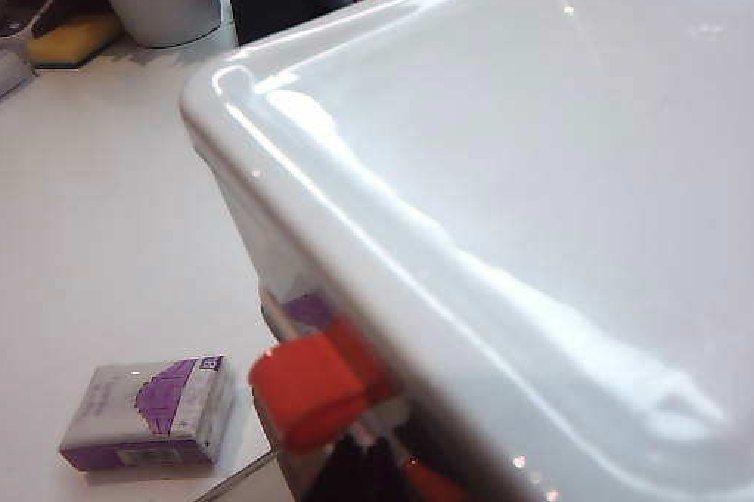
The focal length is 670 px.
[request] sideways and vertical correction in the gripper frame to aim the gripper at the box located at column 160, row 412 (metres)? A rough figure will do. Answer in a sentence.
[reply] To center the box located at column 160, row 412 on the tool axis, the gripper moves 0.13 metres to the left and 0.19 metres down.
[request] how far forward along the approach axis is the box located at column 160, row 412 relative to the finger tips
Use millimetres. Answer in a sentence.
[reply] The forward distance from the fingertips along the gripper's pointing direction to the box located at column 160, row 412 is 173 millimetres.
